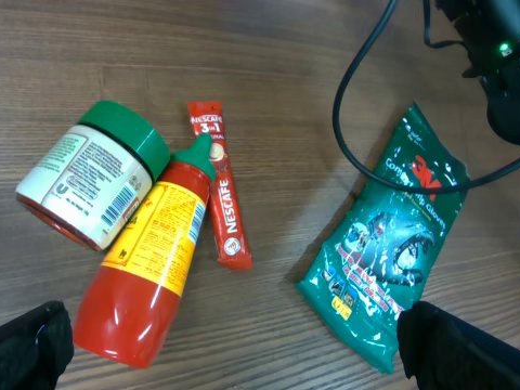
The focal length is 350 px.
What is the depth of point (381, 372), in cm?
34.2
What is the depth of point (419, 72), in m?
0.478
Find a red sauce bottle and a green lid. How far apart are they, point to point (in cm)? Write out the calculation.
Red sauce bottle: at (127, 310), depth ≈ 20.9 cm
Green lid: at (107, 115), depth ≈ 22.4 cm
Offset in the image plane ≈ 12.1 cm
Depth offset = 22.4 − 20.9 = 1.5 cm
Total distance = √(offset in the image plane² + depth offset²) = √(12.1² + 1.5²) = 12.2 cm
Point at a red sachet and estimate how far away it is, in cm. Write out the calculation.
Location: (204, 109)
Opposite edges: (204, 101), (236, 268)
Span in the image = √((236 − 204)² + (268 − 101)²) = 170 px
Actual span ≈ 15.0 cm
Distance from the camera = focal length × actual span / span in the image = 350 × 15.0 / 170 = 30.9 cm
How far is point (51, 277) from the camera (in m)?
0.247
